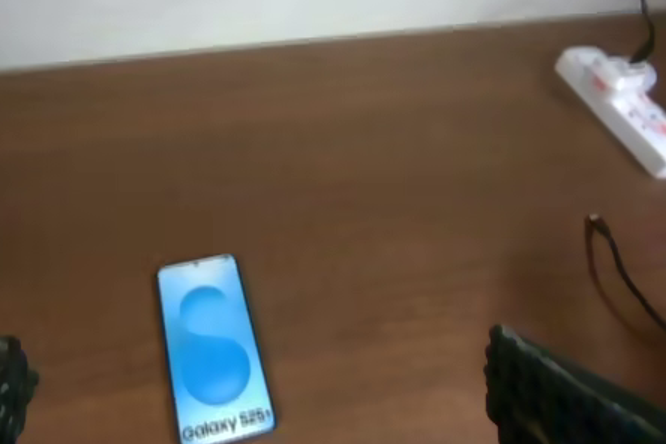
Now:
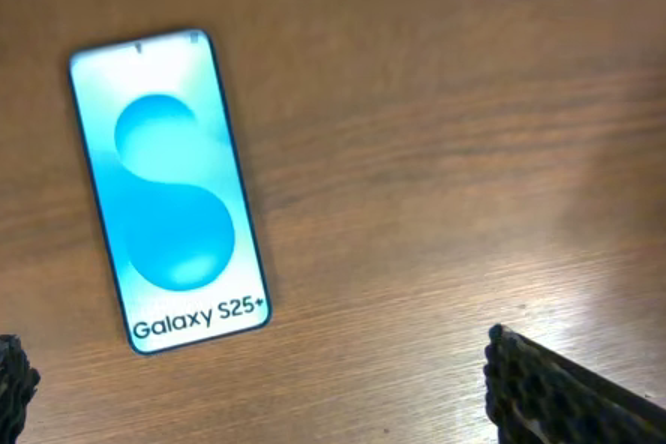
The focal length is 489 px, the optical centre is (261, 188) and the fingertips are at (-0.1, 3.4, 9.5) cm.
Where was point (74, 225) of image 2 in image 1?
[149, 368]
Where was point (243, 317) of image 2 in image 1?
[257, 423]
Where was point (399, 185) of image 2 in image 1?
[356, 340]
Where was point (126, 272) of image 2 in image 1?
[181, 392]
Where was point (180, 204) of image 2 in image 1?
[217, 349]
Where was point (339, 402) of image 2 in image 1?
out of view
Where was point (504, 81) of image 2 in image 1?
[414, 277]
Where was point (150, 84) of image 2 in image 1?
[202, 281]
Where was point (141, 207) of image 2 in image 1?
[193, 351]
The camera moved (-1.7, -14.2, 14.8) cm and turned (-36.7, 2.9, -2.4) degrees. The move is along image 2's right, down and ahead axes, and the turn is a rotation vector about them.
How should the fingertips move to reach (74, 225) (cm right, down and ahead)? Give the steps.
Same point in image 1: (149, 368)
Lens distortion: small
Corrected for the turn = (149, 368) rotated by (36.7, -2.9, 2.4) degrees = (124, 38)
Parallax in y = 38 − 225 = -187 px
Pixels from centre = 38 − 188 = -150 px
Depth = (focal length × move down − pixels from centre × move ahead) ÷ parallax = (489 × (-14.2) − (-150) × 14.8) ÷ (-187) = (-6943.8 − (-2220)) ÷ (-187) = -4723.8 ÷ (-187) = 25.3 cm
Right of the camera = (x − centre x) × depth ÷ focal length = (74 − 261) × 25.3 ÷ 489 = -9.7 cm
Down from the camera = (y − centre y) × depth ÷ focal length = (225 − 188) × 25.3 ÷ 489 = 1.9 cm
From the fingertips = (right, down, depth) − fingertips = (-9.7, 1.9, 25.3) − (-0.1, 3.4, 9.5) = (-9.6, -1.5, 15.8) cm
Between the fingers? no
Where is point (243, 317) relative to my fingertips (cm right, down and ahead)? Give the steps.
Same point in image 1: (257, 423)
Lens distortion: small
Corrected for the turn = (257, 423) rotated by (36.7, -2.9, 2.4) degrees = (230, 92)
Parallax in y = 92 − 317 = -225 px
Pixels from centre = 92 − 188 = -96 px
Depth = (focal length × move down − pixels from centre × move ahead) ÷ parallax = (489 × (-14.2) − (-96) × 14.8) ÷ (-225) = (-6943.8 − (-1420.8)) ÷ (-225) = -5523 ÷ (-225) = 24.5 cm
Right of the camera = (x − centre x) × depth ÷ focal length = (243 − 261) × 24.5 ÷ 489 = -0.9 cm
Down from the camera = (y − centre y) × depth ÷ focal length = (317 − 188) × 24.5 ÷ 489 = 6.5 cm
From the fingertips = (right, down, depth) − fingertips = (-0.9, 6.5, 24.5) − (-0.1, 3.4, 9.5) = (-0.8, 3.1, 15.0) cm
Between the fingers? no
